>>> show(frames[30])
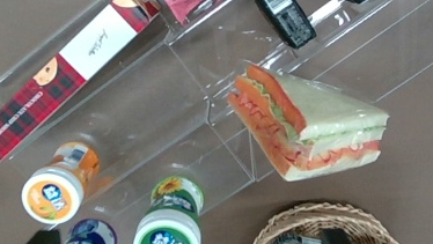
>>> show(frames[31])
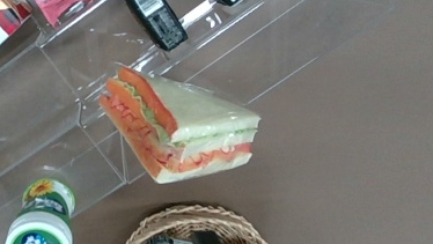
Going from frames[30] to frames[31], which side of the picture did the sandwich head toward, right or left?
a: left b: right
a: left

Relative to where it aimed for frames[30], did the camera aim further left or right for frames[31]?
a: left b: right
b: right

